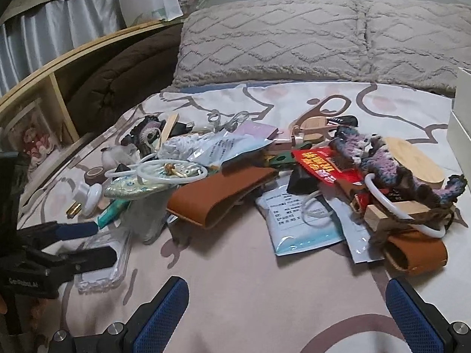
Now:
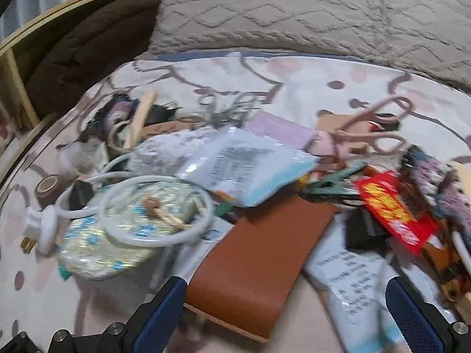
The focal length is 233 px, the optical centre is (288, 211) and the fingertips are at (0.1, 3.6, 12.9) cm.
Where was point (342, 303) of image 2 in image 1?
[275, 218]
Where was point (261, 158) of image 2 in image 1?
[237, 143]
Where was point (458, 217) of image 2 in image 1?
[378, 166]
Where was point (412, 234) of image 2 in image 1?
[332, 177]
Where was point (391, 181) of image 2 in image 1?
[326, 151]
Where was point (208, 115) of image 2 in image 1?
[214, 128]
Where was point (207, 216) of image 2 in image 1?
[203, 175]
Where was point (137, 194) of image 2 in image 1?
[161, 167]
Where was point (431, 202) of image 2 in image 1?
[356, 160]
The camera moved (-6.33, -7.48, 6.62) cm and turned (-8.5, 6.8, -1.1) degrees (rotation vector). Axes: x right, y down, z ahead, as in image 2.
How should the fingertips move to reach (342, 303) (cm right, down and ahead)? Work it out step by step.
Match in image 1: (275, 218)
Lens distortion: small
With the camera's turn undone = (275, 218) rotated by (8.5, -6.8, 1.1) degrees = (247, 183)
Shift in y = 183 - 303 = -120 px
Pixels from centre = 183 - 211 = -28 px
Depth = (focal length × move down - pixels from centre × move ahead) / shift = (233 × (-7.48) - (-28) × 6.62) / (-120) = (-1742.84 - (-185.36)) / (-120) = -1557.48 / (-120) = 13.0 cm
Right of the camera ≈ 3.2 cm
Down from the camera ≈ 5.5 cm
From the fingertips = (right, down, depth) - fingertips = (3.2, 5.5, 13.0) - (0.1, 3.6, 12.9) = (3.1, 1.9, 0.1) cm
Between the fingers? no
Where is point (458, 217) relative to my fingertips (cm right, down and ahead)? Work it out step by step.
Match in image 1: (378, 166)
Lens distortion: too large to triangulate
Depth by eye ≈ 13.5 cm
Right of the camera ≈ 12.2 cm
Down from the camera ≈ 0.4 cm
From the fingertips = (right, down, depth) - fingertips = (12.2, 0.4, 13.5) - (0.1, 3.6, 12.9) = (12.1, -3.2, 0.6) cm
Between the fingers? no
